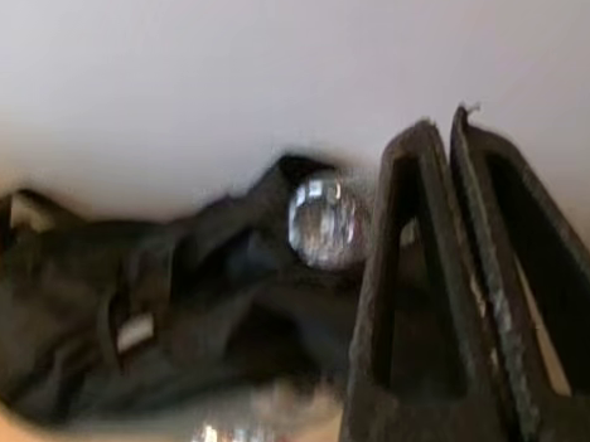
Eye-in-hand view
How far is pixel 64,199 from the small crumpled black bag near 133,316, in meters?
0.235

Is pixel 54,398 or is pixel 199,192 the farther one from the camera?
pixel 199,192

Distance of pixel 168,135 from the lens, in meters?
0.839

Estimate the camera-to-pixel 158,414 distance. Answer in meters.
0.780

